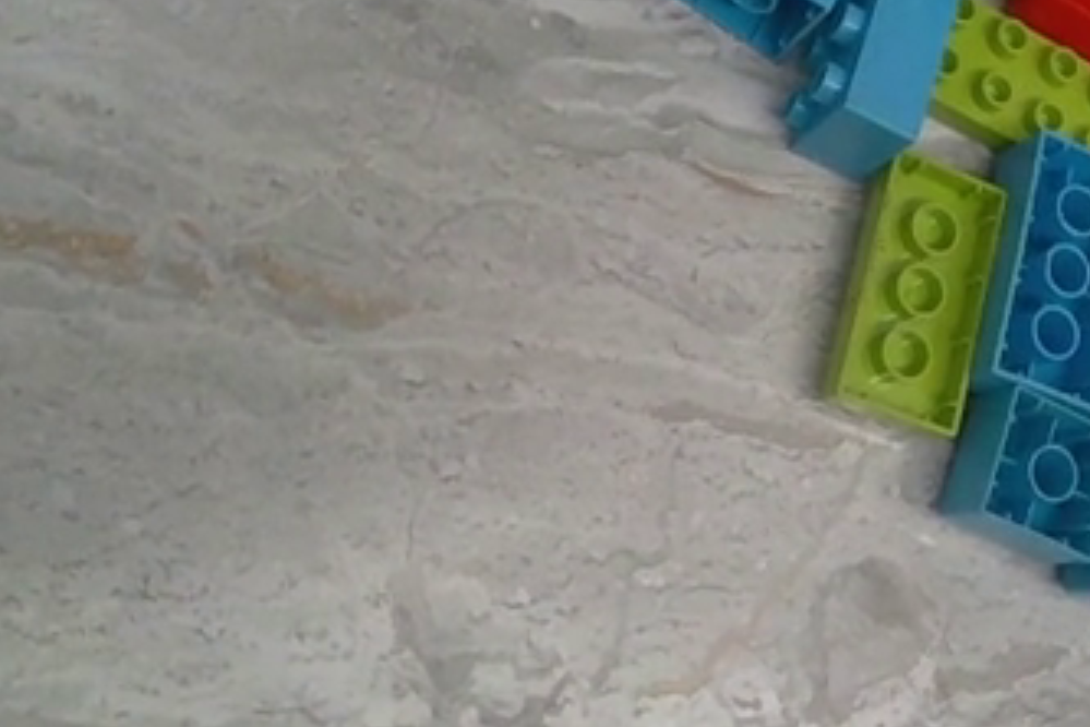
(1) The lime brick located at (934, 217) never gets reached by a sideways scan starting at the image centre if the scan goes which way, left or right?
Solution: left
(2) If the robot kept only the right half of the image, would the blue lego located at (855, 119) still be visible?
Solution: yes
